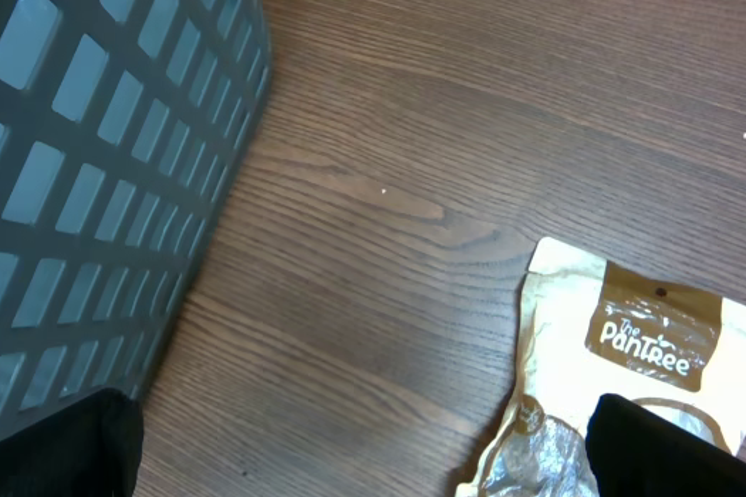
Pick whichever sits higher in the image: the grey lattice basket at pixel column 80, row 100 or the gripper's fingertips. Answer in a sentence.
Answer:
In the image, the grey lattice basket at pixel column 80, row 100 appears higher than the gripper's fingertips.
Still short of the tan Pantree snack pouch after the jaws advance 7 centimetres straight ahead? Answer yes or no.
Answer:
Yes
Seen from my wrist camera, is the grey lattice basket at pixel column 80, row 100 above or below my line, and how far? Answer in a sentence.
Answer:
On the wrist cam picture, the grey lattice basket is away from where the fingers aim, vertically, by 5.2 centimetres up.
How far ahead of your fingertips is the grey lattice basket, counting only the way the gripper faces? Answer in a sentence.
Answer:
Moving straight along its axis, the tool tip reaches the level of the grey lattice basket after 8.6 centimetres.
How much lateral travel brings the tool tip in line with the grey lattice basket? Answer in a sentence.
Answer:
For the fingers to line up with the grey lattice basket, the hand should shift 8.9 centimetres left.
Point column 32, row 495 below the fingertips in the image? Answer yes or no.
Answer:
Yes.
